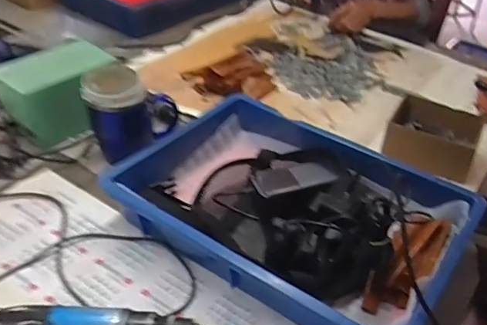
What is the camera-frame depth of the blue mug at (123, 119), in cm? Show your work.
Opposite edges: (107, 64), (148, 146)
True size parallel to the image plane: about 13.9 cm
Size in pixels = sqrt((148 - 107)^2 + (146 - 64)^2) = 92 px
Focal length: about 450 px
Distance = focal length * true size / size in pixels = 450 * 13.9 / 92 = 68.0 cm
